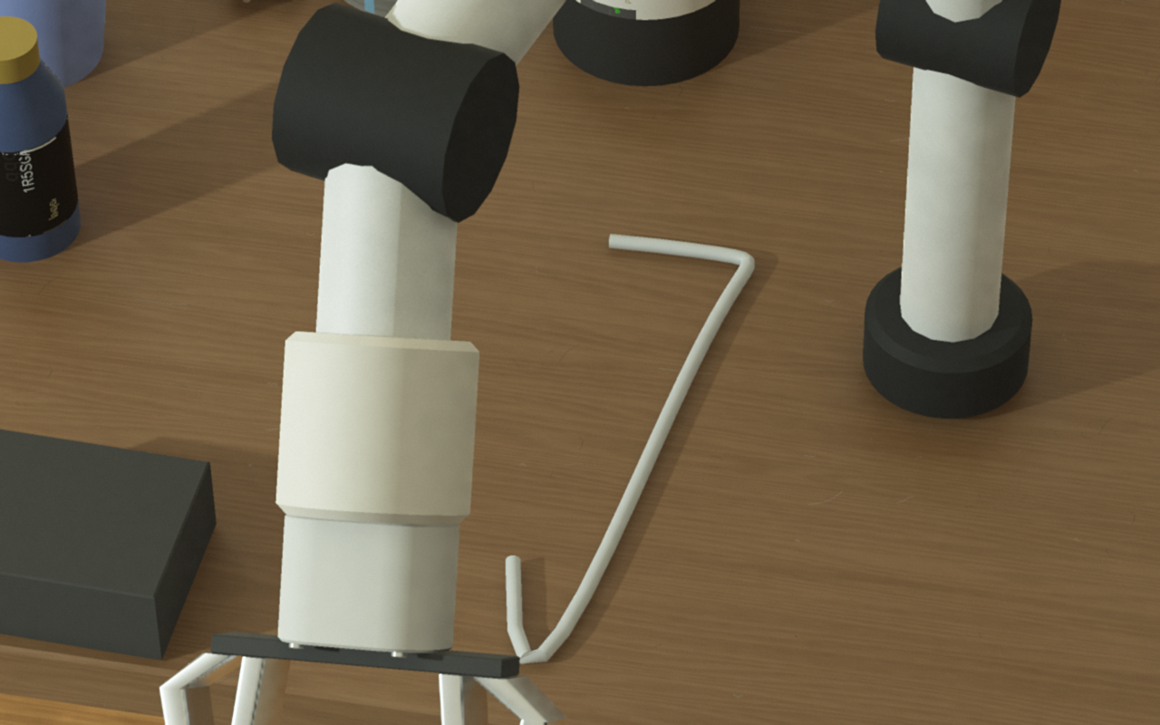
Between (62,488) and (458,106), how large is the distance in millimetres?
493

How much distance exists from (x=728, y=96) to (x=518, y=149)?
0.10 meters

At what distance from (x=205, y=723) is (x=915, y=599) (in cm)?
46.7

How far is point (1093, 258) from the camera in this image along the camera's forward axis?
73.69 inches

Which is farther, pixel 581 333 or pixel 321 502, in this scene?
pixel 581 333

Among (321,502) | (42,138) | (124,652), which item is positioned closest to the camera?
(321,502)

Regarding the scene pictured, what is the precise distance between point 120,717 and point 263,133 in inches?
42.16

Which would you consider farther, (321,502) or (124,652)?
(124,652)

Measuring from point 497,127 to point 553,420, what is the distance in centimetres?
49.6

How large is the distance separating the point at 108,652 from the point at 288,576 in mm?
418

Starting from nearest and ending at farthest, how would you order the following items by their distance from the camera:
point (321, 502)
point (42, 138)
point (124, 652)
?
1. point (321, 502)
2. point (124, 652)
3. point (42, 138)

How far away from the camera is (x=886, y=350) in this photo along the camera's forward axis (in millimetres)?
1786

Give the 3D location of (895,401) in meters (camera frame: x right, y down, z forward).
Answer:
(0.135, 0.017, 1.800)

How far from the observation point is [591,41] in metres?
1.95

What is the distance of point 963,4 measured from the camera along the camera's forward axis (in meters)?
1.65

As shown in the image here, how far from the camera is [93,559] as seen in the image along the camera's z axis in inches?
66.73

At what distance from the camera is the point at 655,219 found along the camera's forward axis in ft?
6.21

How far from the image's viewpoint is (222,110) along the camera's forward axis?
1951mm

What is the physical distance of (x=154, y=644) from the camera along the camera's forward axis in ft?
5.58

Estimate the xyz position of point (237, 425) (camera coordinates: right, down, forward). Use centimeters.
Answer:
(-14.6, 2.7, 180.3)

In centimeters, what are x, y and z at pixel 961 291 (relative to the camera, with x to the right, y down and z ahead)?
(15.9, -3.0, 176.4)

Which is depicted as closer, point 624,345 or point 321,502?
point 321,502

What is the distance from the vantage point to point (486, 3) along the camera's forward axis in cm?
130.9
